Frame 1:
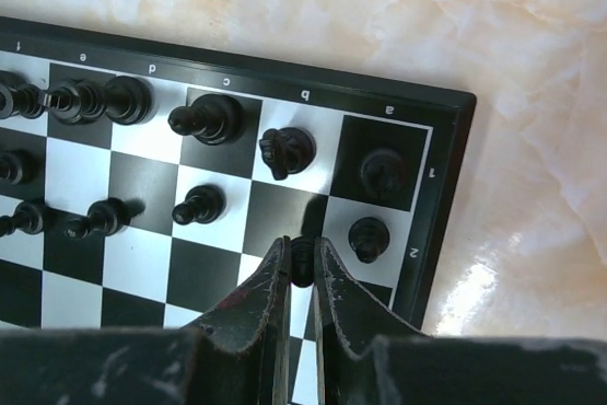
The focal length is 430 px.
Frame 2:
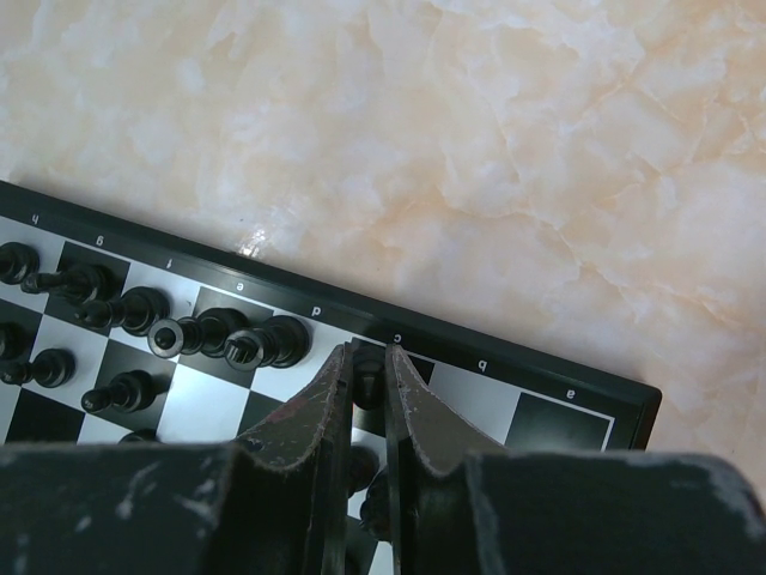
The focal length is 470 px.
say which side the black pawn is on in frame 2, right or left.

left

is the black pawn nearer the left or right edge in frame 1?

left

